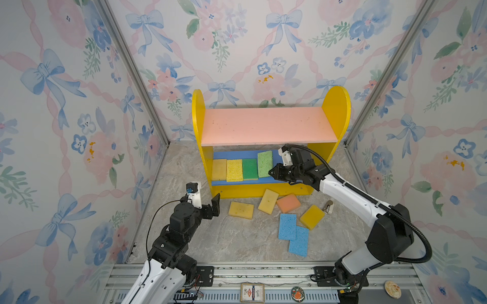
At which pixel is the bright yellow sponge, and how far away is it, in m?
(234, 171), 0.892 m
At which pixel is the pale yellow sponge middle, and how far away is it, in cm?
(219, 165), 90.9 cm
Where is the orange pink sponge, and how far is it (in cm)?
(288, 203), 94.5 cm
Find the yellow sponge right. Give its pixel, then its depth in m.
(311, 218), 0.906 m
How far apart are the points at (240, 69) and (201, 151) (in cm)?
48.8
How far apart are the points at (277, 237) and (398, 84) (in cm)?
89.3
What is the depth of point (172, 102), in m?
1.045
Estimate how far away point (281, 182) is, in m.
0.771
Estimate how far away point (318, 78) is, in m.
0.947
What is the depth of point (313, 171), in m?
0.610
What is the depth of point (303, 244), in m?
0.823
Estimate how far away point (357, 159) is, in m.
1.193
